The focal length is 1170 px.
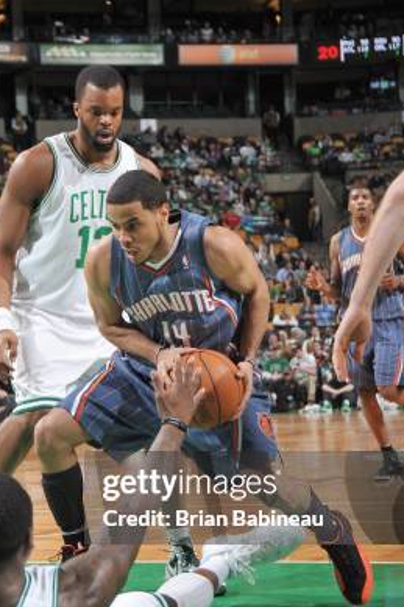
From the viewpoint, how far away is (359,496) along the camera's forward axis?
7.46m

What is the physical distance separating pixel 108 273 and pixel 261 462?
3.05 ft

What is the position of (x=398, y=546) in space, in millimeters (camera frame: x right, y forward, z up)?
(963, 5757, -1193)

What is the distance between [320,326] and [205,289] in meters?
17.6

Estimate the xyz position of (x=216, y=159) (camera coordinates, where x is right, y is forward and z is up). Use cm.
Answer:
(38, 3264, 397)

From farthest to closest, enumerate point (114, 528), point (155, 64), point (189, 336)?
point (155, 64)
point (189, 336)
point (114, 528)

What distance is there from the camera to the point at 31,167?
503cm

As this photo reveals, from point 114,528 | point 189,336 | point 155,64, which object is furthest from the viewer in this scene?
point 155,64

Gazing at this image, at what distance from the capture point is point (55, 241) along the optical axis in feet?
16.7

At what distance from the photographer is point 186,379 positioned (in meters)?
3.23

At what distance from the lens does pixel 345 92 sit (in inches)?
1485

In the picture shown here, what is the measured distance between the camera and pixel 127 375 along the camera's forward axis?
177 inches

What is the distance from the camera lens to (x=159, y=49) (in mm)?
34811

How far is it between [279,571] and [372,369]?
121 inches

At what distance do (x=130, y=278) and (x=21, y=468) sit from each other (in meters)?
6.92

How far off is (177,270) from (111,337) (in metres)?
0.42

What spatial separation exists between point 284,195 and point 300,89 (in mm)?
5710

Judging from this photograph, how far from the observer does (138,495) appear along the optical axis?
10.1ft

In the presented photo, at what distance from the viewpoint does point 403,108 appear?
35.2 metres

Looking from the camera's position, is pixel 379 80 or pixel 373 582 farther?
pixel 379 80

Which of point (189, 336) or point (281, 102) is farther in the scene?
point (281, 102)

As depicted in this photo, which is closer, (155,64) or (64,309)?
(64,309)

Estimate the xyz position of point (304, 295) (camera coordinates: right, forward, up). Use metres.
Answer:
(2.07, 23.75, 0.16)
